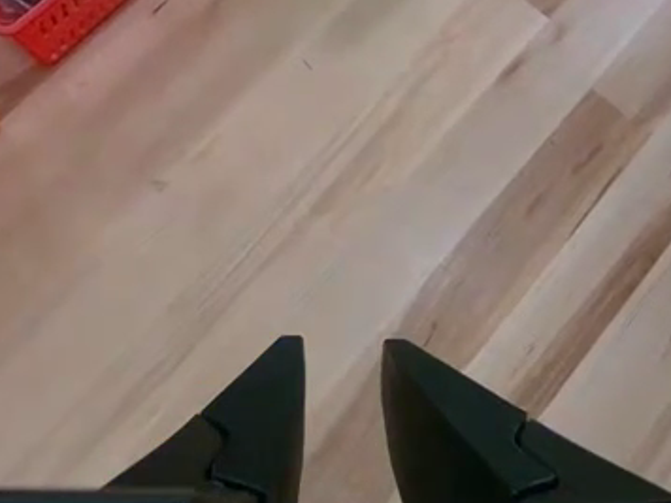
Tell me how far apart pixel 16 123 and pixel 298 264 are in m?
0.166

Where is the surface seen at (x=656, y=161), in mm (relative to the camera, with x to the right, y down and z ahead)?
(180, -51, 360)

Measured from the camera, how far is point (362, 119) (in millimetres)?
339

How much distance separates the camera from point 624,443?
0.317m

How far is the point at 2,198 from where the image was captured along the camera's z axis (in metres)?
0.298

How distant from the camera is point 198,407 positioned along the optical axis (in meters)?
0.289

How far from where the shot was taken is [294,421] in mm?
83

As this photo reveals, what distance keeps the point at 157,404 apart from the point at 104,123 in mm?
149

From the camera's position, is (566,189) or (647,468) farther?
(566,189)

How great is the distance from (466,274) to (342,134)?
10.0 cm

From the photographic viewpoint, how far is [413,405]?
8.6 centimetres

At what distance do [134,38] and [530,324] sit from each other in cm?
26.2

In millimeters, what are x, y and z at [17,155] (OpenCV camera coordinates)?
(-165, -50, 305)

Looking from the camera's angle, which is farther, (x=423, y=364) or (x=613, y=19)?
(x=613, y=19)

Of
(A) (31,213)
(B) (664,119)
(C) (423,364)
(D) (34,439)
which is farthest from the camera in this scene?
(B) (664,119)

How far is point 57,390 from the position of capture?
28.0cm

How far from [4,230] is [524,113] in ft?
0.940

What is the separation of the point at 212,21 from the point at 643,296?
0.279m

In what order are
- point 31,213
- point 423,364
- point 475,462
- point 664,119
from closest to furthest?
point 475,462 → point 423,364 → point 31,213 → point 664,119

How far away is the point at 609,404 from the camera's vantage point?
32.1 centimetres

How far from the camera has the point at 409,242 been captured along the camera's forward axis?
326 millimetres

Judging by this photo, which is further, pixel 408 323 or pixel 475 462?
pixel 408 323

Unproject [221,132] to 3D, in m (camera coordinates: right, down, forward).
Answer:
(-0.062, -0.063, 0.325)
